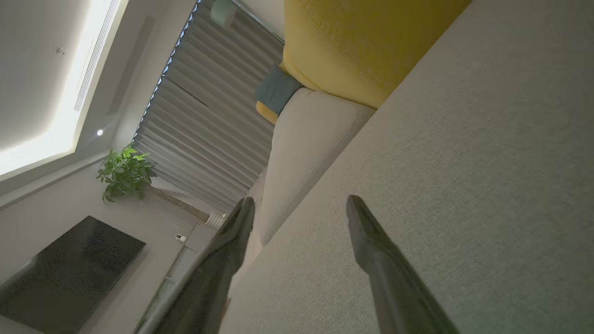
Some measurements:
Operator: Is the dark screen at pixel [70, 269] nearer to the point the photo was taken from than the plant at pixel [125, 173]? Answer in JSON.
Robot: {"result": true}
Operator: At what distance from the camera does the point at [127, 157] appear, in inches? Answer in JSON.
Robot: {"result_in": 126.5}
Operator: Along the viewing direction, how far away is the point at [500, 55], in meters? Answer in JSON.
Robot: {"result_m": 0.227}
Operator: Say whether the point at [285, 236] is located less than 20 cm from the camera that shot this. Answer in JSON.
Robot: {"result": false}
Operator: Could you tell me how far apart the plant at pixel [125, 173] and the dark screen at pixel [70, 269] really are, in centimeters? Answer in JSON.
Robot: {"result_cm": 142.1}
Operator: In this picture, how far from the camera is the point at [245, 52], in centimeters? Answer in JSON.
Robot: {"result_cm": 336.2}
